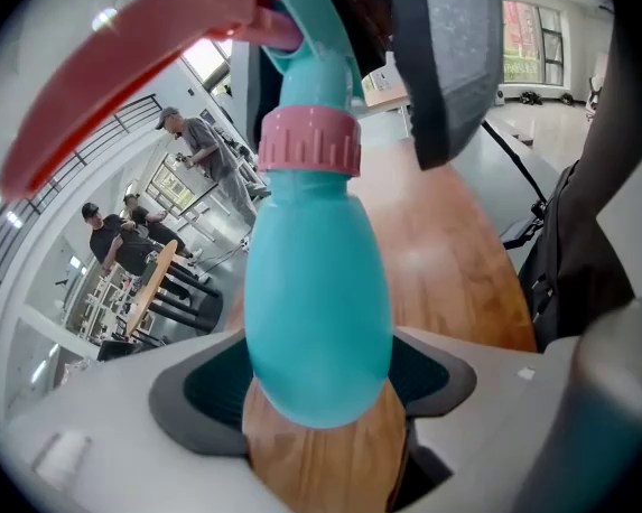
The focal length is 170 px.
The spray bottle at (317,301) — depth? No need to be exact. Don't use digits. seven centimetres
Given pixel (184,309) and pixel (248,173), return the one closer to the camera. pixel (184,309)
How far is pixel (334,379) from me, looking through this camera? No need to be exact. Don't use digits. eight centimetres
